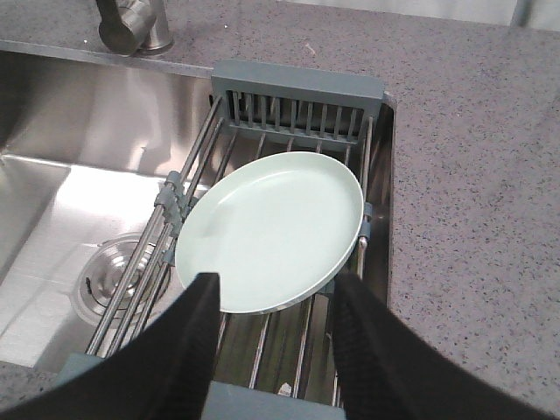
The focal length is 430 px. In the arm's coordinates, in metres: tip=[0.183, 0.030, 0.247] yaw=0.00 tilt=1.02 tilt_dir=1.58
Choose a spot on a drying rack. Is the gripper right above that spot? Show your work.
Drying rack: at (308, 115)
Where the gripper would land: (276, 414)
Error right in the image ≈ 0.033 m
Error up in the image ≈ 0.303 m
Image right, in the arm's axes = (cos(yaw), sin(yaw)) = (cos(0.00), sin(0.00)) = (1.000, 0.000)
Image up, in the arm's axes = (-sin(yaw), cos(yaw)) = (0.000, 1.000)
Move = error right × image right + error up × image up = 0.033 × (1.000, 0.000) + 0.303 × (0.000, 1.000) = (0.033, 0.303) m
Goal = tip + move = (0.183, 0.030) + (0.033, 0.303) = (0.216, 0.333) m
Length of the move = √(0.033² + 0.303²) = 0.305 m
Lined up (within 0.02 m)? 0.305 ≥ 0.02, so no
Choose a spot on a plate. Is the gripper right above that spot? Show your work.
Plate: at (275, 227)
Where the gripper would land: (276, 414)
Error right in the image ≈ -0.002 m
Error up in the image ≈ 0.159 m
Image right, in the arm's axes = (cos(yaw), sin(yaw)) = (cos(0.00), sin(0.00)) = (1.000, 0.000)
Image up, in the arm's axes = (-sin(yaw), cos(yaw)) = (0.000, 1.000)
Move = error right × image right + error up × image up = -0.002 × (1.000, 0.000) + 0.159 × (0.000, 1.000) = (-0.002, 0.159) m
Goal = tip + move = (0.183, 0.030) + (-0.002, 0.159) = (0.181, 0.189) m
Length of the move = √((-0.002)² + 0.159²) = 0.159 m
Lined up (within 0.02 m)? 0.159 ≥ 0.02, so no
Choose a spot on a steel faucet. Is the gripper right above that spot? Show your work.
Steel faucet: at (133, 25)
Where the gripper would land: (276, 414)
Error right in the image ≈ -0.144 m
Error up in the image ≈ 0.342 m
Image right, in the arm's axes = (cos(yaw), sin(yaw)) = (cos(0.00), sin(0.00)) = (1.000, 0.000)
Image up, in the arm's axes = (-sin(yaw), cos(yaw)) = (0.000, 1.000)
Move = error right × image right + error up × image up = -0.144 × (1.000, 0.000) + 0.342 × (0.000, 1.000) = (-0.144, 0.342) m
Goal = tip + move = (0.183, 0.030) + (-0.144, 0.342) = (0.039, 0.372) m
Length of the move = √((-0.144)² + 0.342²) = 0.371 m
Lined up (within 0.02 m)? 0.371 ≥ 0.02, so no
